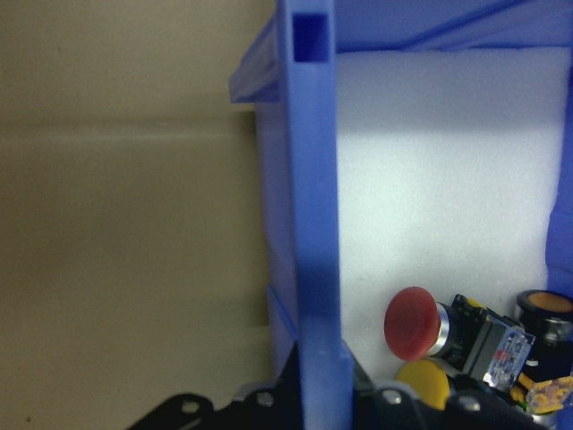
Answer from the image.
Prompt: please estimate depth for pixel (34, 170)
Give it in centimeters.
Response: 24.6cm

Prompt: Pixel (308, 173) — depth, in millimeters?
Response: 94mm

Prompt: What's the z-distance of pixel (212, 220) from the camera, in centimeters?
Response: 27.1cm

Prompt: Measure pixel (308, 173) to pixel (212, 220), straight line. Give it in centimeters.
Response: 18.6cm

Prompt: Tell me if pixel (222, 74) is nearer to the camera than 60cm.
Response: yes

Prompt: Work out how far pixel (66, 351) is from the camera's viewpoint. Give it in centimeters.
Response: 27.2cm

